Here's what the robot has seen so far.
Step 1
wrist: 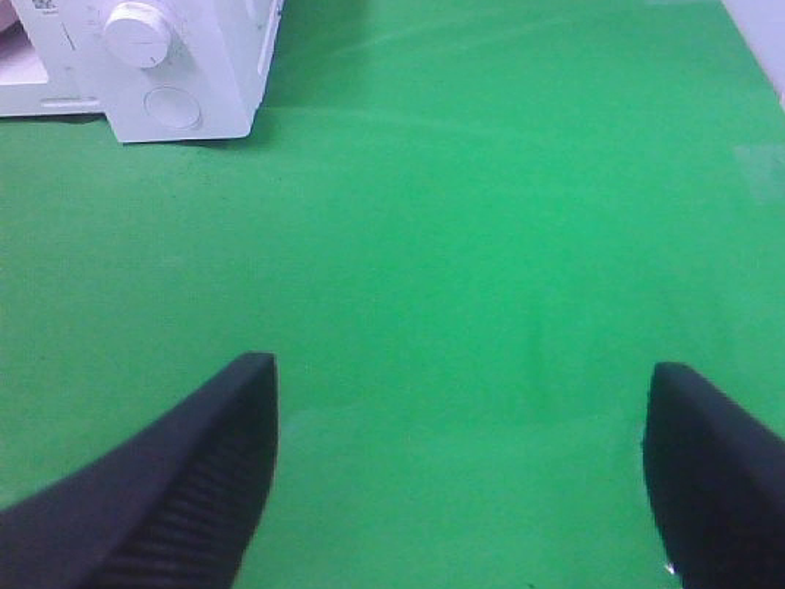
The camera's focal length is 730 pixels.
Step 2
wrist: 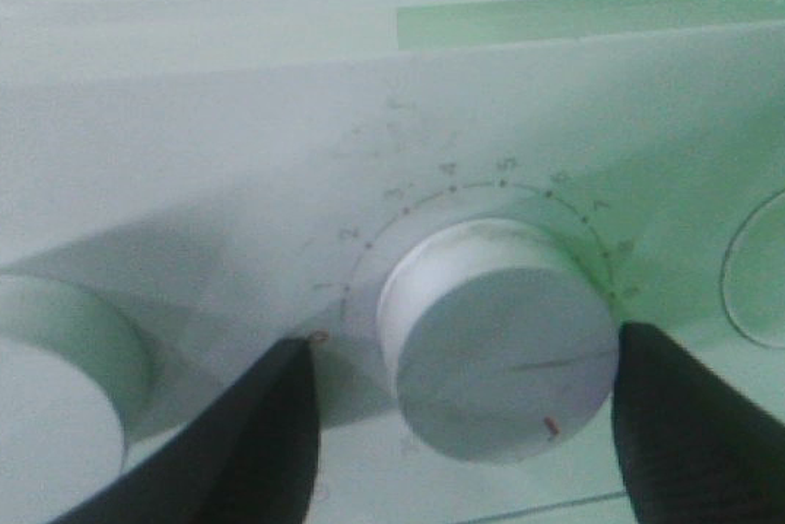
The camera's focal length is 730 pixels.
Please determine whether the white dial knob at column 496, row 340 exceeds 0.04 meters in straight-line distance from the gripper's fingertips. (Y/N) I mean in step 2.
N.
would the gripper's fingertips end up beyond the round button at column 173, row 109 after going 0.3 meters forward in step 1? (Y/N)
N.
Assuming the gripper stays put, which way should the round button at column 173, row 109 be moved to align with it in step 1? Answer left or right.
right
